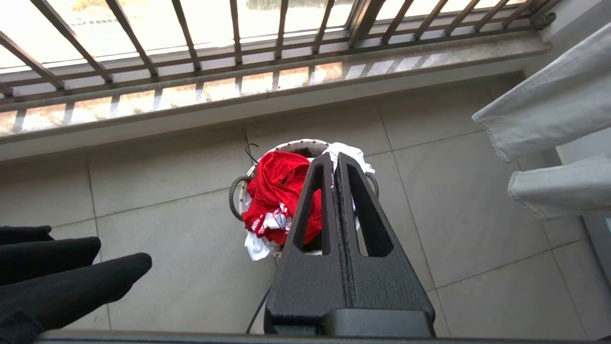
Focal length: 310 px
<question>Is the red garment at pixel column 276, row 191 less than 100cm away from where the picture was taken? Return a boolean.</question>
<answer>True</answer>
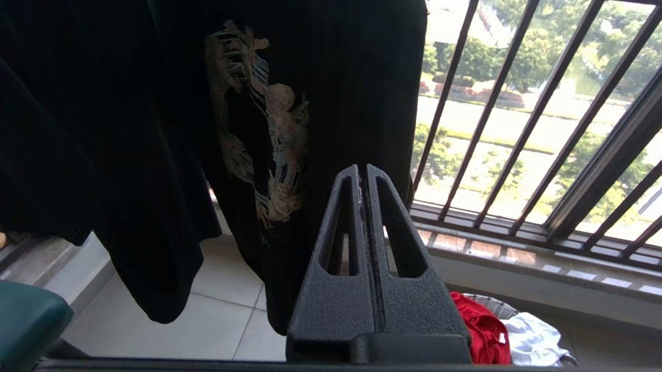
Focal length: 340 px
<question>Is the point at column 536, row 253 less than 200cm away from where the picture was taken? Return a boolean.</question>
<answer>True</answer>
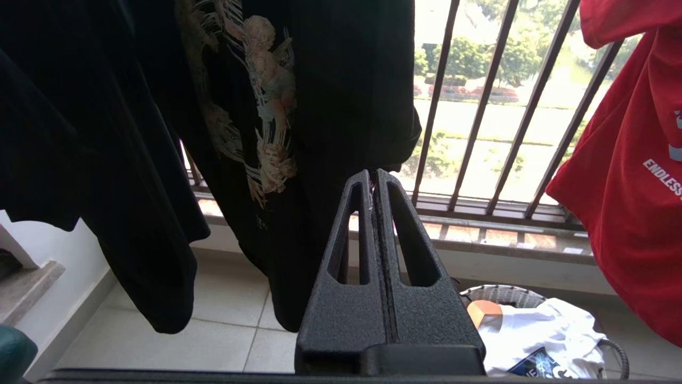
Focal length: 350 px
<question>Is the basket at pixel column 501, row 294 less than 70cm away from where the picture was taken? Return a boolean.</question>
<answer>False</answer>
